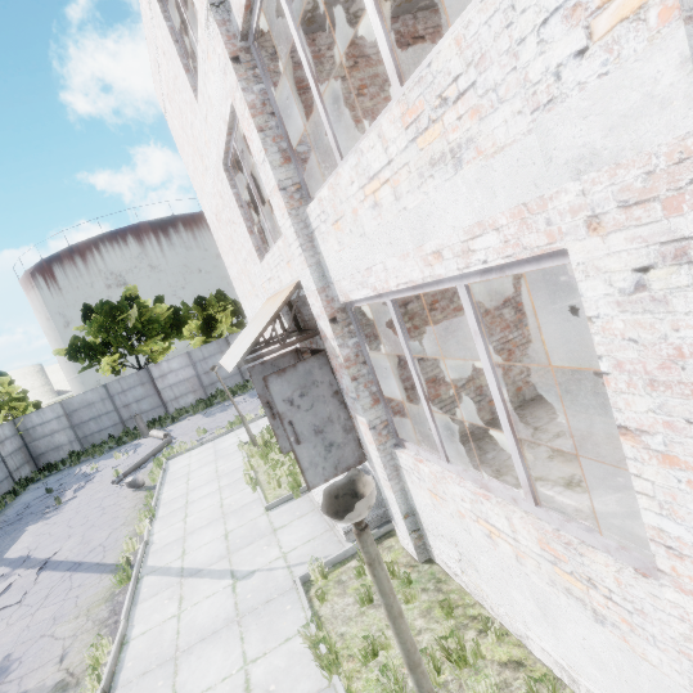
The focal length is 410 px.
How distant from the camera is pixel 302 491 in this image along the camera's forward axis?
9.81 meters

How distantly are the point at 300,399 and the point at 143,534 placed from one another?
7.27 meters

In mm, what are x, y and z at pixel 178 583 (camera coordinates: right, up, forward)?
(-3356, -4702, 7915)

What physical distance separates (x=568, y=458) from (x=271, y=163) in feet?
17.9

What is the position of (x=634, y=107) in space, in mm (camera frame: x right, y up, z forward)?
(1018, 848, 1534)

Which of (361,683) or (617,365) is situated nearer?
(617,365)

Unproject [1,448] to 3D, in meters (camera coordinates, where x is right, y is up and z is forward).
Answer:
(-20.18, -5.95, 22.95)

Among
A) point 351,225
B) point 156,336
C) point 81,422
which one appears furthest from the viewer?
point 156,336

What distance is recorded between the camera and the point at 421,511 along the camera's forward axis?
588cm

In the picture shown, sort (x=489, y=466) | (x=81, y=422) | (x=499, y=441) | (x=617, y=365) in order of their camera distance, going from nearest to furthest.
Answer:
1. (x=617, y=365)
2. (x=489, y=466)
3. (x=499, y=441)
4. (x=81, y=422)

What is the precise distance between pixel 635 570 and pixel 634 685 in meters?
1.10

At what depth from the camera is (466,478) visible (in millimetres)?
4514

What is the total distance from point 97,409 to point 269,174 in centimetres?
2759

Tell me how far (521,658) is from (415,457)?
7.63 feet

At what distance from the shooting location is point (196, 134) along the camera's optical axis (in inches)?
398

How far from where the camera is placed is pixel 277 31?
5.78 metres

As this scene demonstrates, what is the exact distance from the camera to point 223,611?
6668 millimetres

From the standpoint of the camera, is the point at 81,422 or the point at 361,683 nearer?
the point at 361,683

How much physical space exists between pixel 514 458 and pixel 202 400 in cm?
2749

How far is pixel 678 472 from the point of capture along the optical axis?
1919 mm

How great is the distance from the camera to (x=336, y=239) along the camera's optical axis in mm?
4867

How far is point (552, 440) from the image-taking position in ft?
19.8

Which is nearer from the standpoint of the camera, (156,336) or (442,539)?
(442,539)
